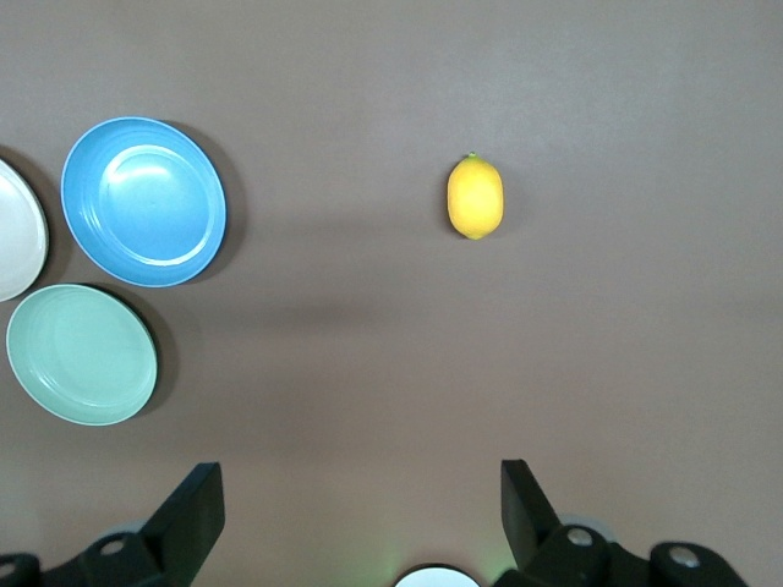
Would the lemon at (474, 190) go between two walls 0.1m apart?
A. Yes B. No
A
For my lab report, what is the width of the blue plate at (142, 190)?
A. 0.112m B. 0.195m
B
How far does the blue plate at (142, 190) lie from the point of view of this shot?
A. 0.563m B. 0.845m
A
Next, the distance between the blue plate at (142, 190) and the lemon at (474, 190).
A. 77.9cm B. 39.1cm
B
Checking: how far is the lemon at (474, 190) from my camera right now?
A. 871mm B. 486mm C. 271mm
B
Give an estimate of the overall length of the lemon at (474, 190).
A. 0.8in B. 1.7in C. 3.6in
C
